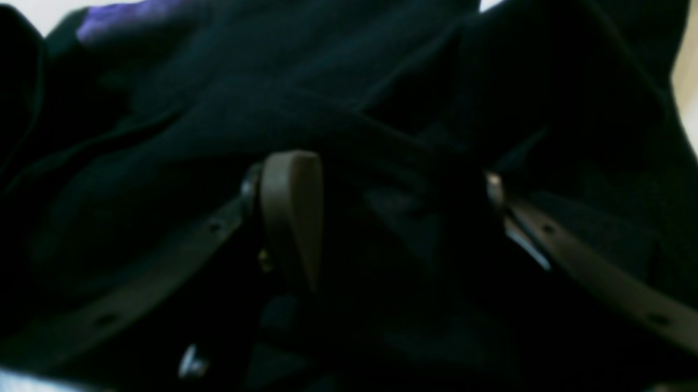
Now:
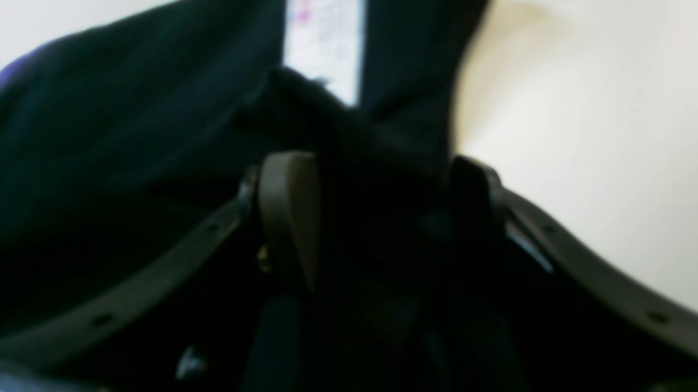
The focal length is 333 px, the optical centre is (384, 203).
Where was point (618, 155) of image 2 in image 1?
out of view
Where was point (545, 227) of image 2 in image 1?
on the gripper
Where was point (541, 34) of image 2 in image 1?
out of view
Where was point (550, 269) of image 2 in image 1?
on the gripper
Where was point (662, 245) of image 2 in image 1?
out of view
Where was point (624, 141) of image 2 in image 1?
out of view
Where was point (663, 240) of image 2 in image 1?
out of view
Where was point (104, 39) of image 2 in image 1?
out of view
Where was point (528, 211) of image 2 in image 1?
on the gripper
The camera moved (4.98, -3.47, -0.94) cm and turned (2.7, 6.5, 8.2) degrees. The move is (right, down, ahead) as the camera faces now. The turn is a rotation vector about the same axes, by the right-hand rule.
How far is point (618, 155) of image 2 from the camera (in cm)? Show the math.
In image 1: out of view, so can't triangulate
Depth: about 12.4 cm
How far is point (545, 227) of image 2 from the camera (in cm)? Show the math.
In image 1: it moves with the camera, so can't triangulate
Depth: about 7.6 cm
